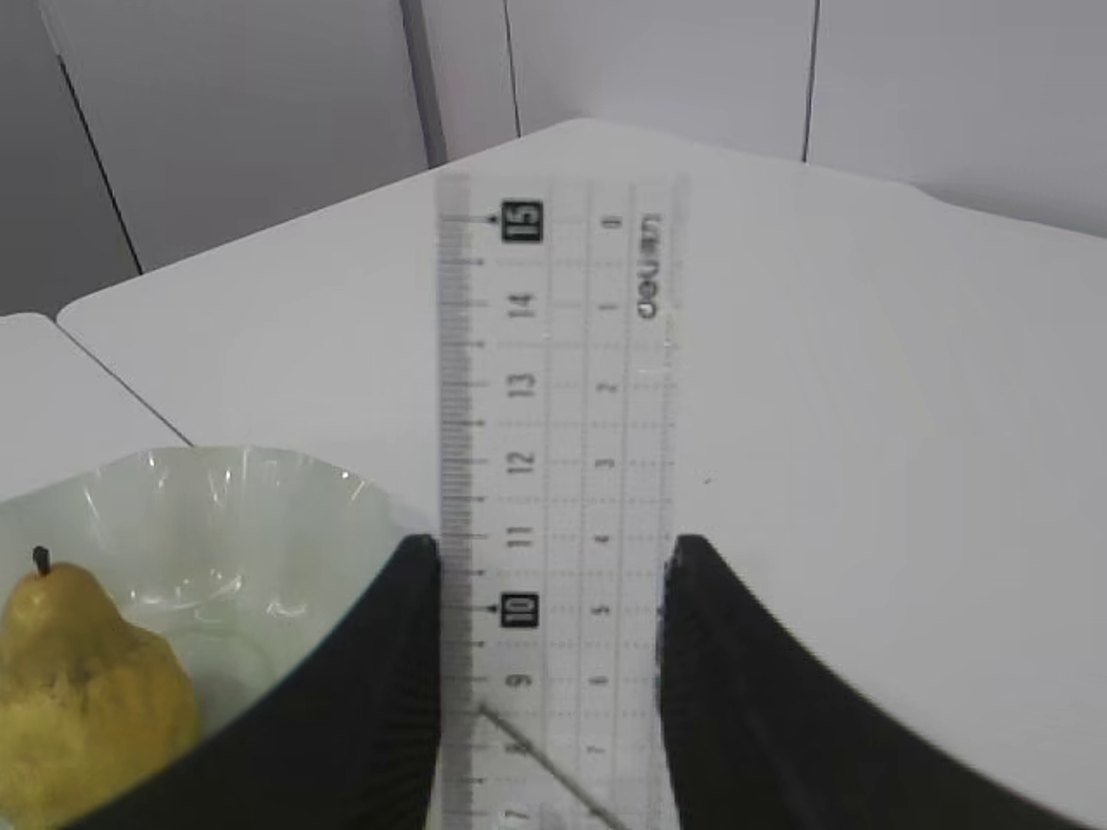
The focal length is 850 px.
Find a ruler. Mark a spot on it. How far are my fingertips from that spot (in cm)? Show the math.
Where the fingertips would meet: pixel (548, 560), depth ~ 12.1 cm
Ruler: pixel (559, 268), depth ~ 10.6 cm
Forward = object depth - fingertip depth = 10.6 - 12.1 = -1.5 cm
Right of the fingertips ~ 0.2 cm
Down from the fingertips ~ -4.0 cm
Distance = sqrt(forward**2 + right**2 + down**2) = sqrt((-1.5)**2 + 0.2**2 + (-4.0)**2) = 4.3 cm
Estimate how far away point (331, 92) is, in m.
1.04
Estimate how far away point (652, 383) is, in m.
0.11
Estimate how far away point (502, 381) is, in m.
0.11
